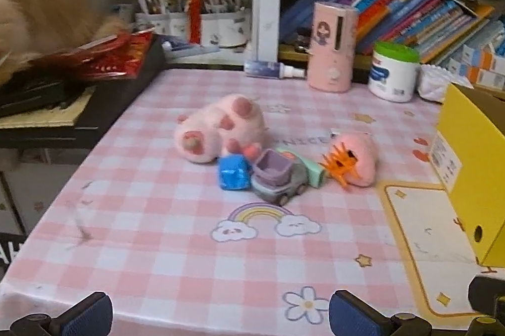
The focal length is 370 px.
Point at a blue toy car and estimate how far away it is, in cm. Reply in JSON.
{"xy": [234, 173], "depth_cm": 39.6}
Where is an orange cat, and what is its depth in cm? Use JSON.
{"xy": [7, 23], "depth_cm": 45.1}
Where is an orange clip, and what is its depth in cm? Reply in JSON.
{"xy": [340, 165], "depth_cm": 40.0}
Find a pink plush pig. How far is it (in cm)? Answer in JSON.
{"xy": [221, 129], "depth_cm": 41.8}
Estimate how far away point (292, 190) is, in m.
0.39
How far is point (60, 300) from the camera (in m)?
0.28
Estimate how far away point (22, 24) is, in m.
0.48
